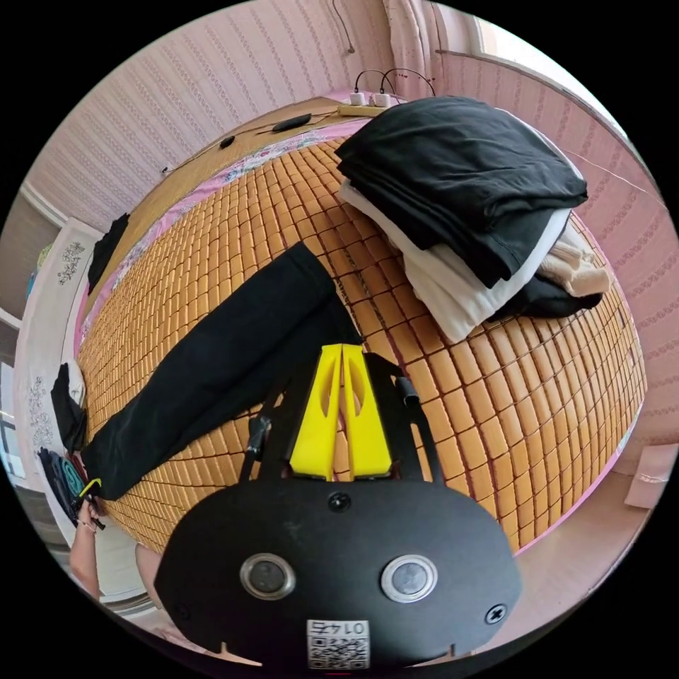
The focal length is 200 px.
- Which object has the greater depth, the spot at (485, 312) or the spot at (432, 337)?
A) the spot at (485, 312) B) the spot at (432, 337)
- B)
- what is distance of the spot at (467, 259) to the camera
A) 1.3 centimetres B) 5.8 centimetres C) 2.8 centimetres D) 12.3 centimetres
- D)
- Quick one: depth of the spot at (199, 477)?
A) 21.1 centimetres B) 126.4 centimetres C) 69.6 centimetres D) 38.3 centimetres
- A)
